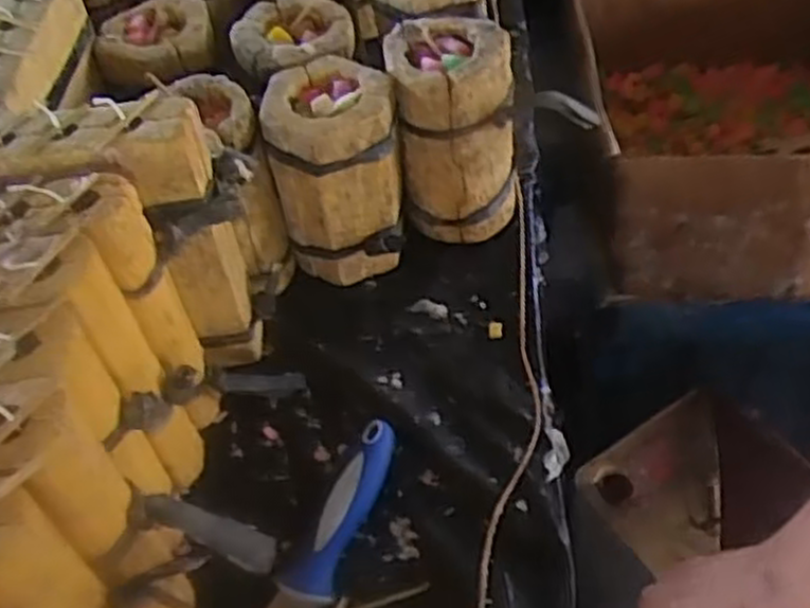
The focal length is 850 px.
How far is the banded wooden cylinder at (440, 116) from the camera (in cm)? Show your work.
Edges: (446, 15), (465, 244)
Actual size ≈ 17.8 cm
Apparent size = sqrt((465 - 446)^2 + (244 - 15)^2) = 230 px
Distance from the camera = focal length * actual size / apparent size = 850 * 17.8 / 230 = 65.8 cm
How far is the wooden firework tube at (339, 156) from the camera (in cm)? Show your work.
Edges: (320, 57), (347, 287)
Actual size ≈ 17.5 cm
Apparent size = sqrt((347 - 320)^2 + (287 - 57)^2) = 232 px
Distance from the camera = focal length * actual size / apparent size = 850 * 17.5 / 232 = 64.1 cm
